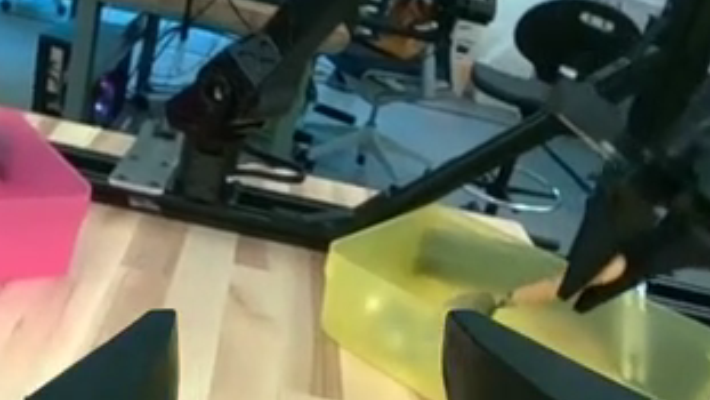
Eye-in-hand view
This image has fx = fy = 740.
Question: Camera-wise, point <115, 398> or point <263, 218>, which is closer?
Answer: Point <115, 398>

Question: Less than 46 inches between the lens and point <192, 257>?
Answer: Yes

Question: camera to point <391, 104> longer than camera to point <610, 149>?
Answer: Yes

